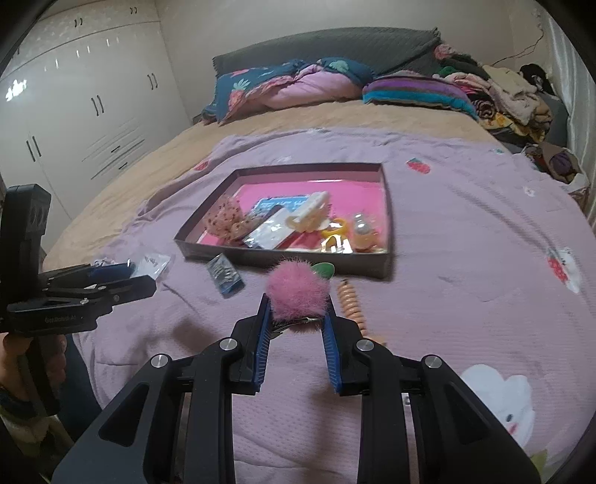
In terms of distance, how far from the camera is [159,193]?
49.8 cm

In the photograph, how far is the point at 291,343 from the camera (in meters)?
0.210

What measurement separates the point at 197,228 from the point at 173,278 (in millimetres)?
103

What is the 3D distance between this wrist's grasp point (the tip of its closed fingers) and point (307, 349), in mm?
98

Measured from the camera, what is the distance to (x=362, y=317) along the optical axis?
0.680 ft

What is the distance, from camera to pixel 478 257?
225mm

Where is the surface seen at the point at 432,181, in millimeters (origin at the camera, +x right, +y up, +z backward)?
(254, 117, -361)

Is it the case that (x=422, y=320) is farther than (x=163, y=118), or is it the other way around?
(x=163, y=118)

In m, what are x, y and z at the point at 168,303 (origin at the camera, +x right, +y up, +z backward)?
(-0.175, -0.081, -0.272)

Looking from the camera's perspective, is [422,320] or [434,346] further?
[422,320]

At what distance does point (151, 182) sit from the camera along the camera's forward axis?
71.6cm

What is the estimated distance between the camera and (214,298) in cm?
26.8

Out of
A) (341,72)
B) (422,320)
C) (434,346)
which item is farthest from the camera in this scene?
(341,72)

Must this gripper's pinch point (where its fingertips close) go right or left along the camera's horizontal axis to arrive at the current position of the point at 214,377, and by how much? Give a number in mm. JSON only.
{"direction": "left", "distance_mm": 26}

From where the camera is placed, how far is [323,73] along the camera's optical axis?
1.049 meters

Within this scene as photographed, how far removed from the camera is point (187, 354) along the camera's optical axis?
0.701 feet

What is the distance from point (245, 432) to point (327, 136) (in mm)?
674

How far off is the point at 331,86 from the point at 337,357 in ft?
4.504

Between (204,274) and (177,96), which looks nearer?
(204,274)

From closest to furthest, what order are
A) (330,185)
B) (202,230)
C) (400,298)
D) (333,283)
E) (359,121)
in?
1. (400,298)
2. (333,283)
3. (202,230)
4. (330,185)
5. (359,121)

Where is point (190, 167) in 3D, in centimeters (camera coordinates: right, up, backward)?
(-36.3, 26.6, -69.9)

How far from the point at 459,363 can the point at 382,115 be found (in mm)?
910

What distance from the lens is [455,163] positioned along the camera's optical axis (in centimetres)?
39.9

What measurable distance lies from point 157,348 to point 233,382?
23.3cm

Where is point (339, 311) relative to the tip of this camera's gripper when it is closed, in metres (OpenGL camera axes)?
(0.043, -0.033, -0.097)

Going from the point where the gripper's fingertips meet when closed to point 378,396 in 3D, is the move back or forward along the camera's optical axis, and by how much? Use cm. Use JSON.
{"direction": "back", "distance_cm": 7.9}
